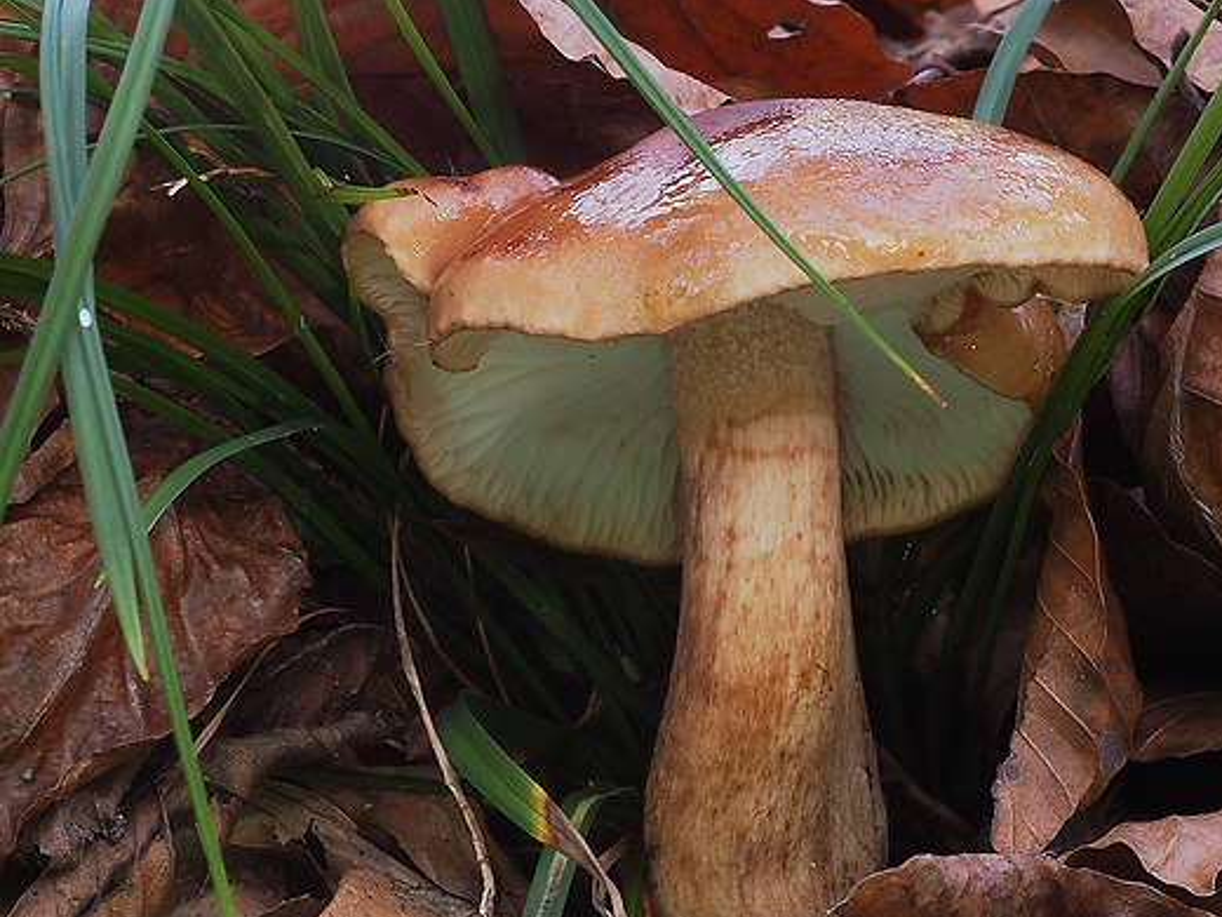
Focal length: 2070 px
Query: what length is the brown mushroom cap at [692, 255]
I need it in cm. Digits only.
Result: 8.4
Query: Tell me how far it is between the thin dry stick at [433, 737] and the mushroom stem at [760, 661]. I need it in cm. Digits only.
Result: 4.0
Query: depth from camera for the thin dry stick at [433, 737]
I need it in cm. Digits only.
Result: 24.6
Query: whats closer to the camera the dry brown leaf at [1068, 678] or the brown mushroom cap at [692, 255]
Result: brown mushroom cap
Query: Tell me the distance from the viewpoint to the mushroom. I need it in cm. Digits only.
Result: 25.5
